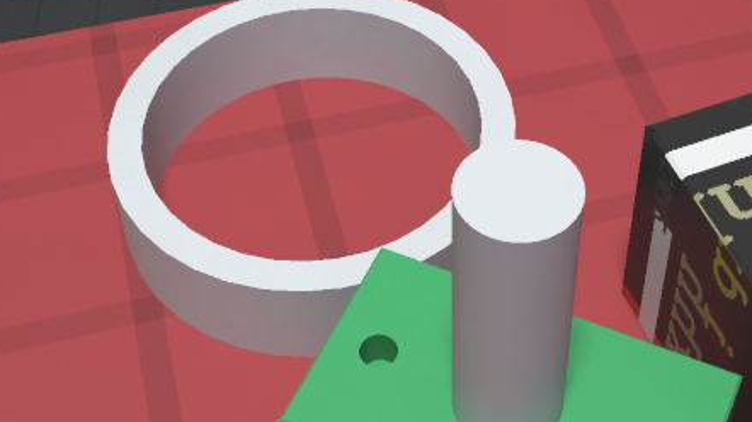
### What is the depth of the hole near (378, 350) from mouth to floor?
0.8 centimeters

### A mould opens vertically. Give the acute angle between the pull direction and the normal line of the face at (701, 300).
90 degrees

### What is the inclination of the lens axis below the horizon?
51 degrees

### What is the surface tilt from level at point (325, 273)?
0 degrees

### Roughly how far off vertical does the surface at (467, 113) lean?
0 degrees

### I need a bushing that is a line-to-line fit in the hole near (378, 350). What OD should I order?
0.7 centimeters

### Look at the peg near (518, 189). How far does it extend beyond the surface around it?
5.8 centimeters

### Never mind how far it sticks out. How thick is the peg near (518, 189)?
2.0 centimeters

